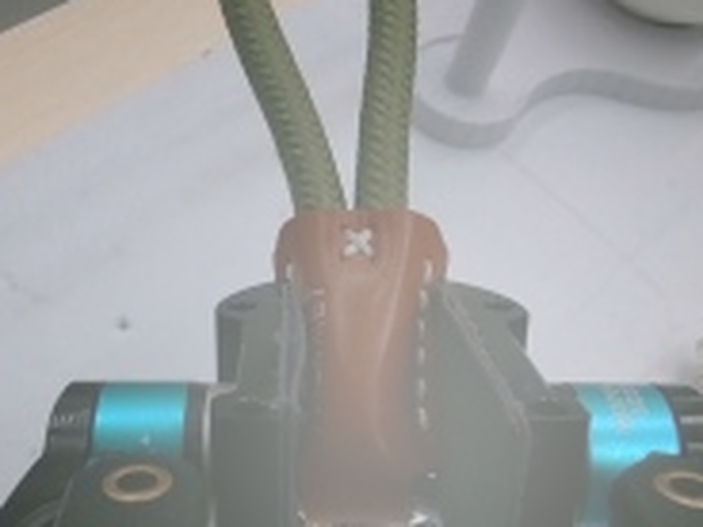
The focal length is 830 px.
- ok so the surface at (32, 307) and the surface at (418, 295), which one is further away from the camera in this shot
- The surface at (32, 307) is farther.
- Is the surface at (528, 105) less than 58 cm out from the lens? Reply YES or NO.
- YES.
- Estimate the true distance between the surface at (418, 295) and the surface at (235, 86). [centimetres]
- About 31.5 cm.
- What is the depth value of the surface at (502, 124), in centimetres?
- The surface at (502, 124) sits about 39.3 cm away.
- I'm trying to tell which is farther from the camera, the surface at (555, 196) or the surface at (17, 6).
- The surface at (17, 6) is the more distant one.
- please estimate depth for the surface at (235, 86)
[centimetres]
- Looks like 38.9 cm.
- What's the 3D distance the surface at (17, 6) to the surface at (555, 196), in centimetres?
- I get 111.5 cm.
